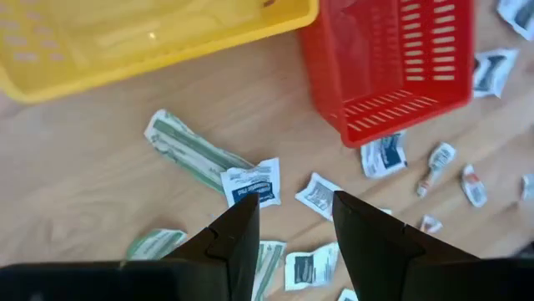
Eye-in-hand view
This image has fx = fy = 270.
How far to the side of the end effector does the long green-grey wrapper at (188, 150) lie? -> Left: 2.7 inches
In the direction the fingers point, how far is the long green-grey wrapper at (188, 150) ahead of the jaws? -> 3.5 inches
